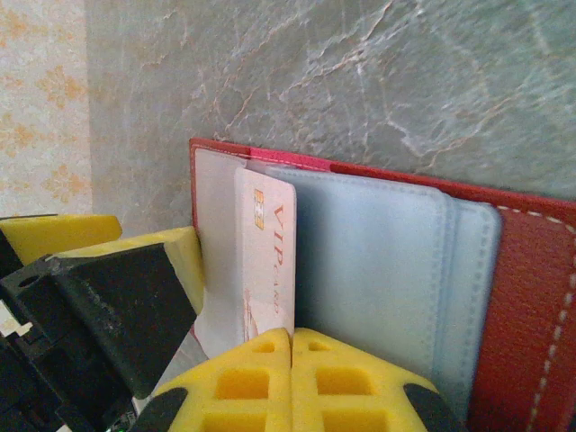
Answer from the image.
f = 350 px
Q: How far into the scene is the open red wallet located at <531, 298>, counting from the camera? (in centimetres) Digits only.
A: 5.8
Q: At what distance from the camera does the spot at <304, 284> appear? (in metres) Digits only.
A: 0.100
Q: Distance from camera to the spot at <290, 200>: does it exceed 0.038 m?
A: yes
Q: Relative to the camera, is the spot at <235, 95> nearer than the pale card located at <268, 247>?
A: no
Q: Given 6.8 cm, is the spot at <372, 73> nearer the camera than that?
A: no
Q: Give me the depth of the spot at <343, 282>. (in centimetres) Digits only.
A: 8.8
